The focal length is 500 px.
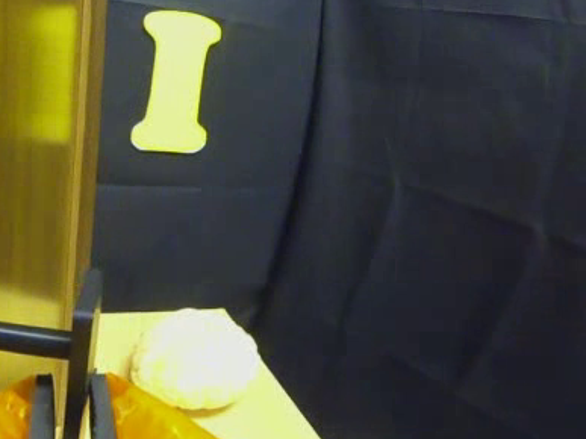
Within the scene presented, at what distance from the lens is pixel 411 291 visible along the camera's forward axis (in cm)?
89.1

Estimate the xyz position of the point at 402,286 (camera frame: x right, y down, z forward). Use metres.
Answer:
(0.215, 0.141, 0.906)

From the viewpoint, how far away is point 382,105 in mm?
939

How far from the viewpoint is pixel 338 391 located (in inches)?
38.78

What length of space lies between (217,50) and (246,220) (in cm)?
41.8

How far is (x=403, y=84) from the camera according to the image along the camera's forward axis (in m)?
0.900

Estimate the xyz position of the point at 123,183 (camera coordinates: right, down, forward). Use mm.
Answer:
(-330, -78, 903)

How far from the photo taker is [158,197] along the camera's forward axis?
3.127ft

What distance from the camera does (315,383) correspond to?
1035 mm

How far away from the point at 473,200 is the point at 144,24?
2.276ft

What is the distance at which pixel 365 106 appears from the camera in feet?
3.190

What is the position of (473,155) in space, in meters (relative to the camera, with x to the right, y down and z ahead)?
(0.324, -0.107, 0.803)

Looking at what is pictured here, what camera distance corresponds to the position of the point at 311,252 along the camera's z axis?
3.531ft

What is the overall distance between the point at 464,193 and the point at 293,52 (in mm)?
496

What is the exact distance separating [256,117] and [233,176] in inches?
5.85

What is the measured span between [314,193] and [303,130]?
0.514ft

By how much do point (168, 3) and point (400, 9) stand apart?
18.34 inches

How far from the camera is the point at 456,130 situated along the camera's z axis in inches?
32.43
